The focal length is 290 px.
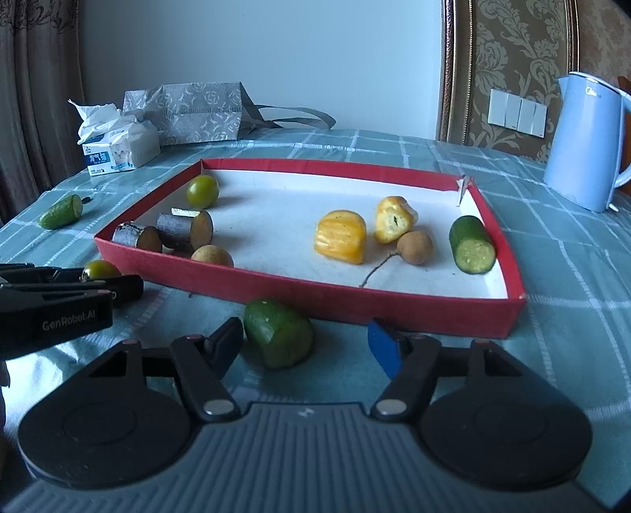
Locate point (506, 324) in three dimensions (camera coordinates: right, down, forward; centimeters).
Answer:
(12.2, 4.4, 14.3)

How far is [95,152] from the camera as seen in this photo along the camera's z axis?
0.425m

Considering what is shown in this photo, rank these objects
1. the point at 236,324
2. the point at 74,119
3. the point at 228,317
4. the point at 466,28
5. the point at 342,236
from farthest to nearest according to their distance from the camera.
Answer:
the point at 74,119 > the point at 466,28 > the point at 342,236 > the point at 228,317 > the point at 236,324

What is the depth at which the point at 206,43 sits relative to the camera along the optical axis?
671 mm

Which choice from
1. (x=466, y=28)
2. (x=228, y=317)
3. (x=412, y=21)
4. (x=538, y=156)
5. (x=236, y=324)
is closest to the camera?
(x=236, y=324)

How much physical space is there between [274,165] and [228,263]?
0.583 ft

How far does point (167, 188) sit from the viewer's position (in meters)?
0.289

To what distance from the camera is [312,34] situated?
1.991 ft

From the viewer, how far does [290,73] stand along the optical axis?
68.2cm

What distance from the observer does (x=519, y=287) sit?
5.72 inches

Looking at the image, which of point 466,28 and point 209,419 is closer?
point 209,419

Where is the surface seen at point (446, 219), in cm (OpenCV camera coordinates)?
(14.1, -3.2, 26.8)

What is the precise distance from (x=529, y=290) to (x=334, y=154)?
1.138 feet

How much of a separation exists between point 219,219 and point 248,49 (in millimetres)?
656

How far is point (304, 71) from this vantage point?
2.202 ft

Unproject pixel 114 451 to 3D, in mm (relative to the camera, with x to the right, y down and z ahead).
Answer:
(-35, 37, 36)

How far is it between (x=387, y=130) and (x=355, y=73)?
17.4 centimetres

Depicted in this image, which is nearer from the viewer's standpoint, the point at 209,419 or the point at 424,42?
the point at 209,419

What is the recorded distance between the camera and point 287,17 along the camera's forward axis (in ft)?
1.940

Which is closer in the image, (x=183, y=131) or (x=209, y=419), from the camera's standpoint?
(x=209, y=419)

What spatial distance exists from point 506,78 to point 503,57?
0.054m

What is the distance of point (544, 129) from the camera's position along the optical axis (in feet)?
1.699

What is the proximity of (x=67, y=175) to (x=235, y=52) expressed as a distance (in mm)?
725
